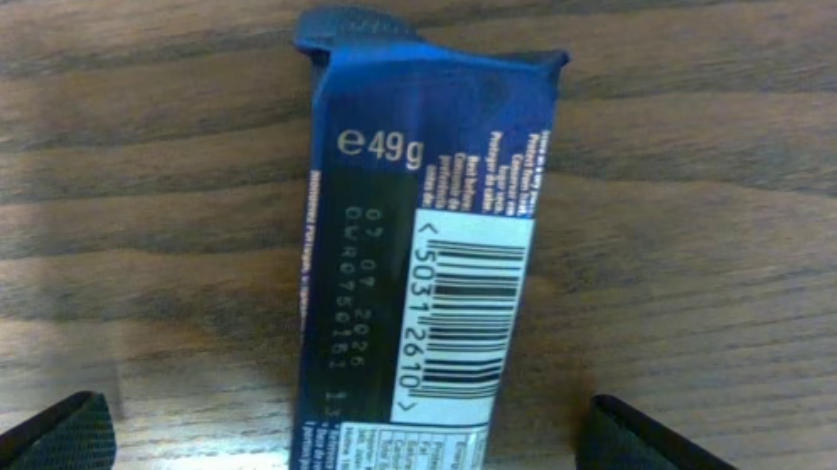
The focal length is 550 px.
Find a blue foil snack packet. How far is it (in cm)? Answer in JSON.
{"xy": [431, 113], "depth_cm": 7.2}
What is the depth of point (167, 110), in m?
0.09
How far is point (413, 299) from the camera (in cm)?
7.5
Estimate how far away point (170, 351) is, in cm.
10.0
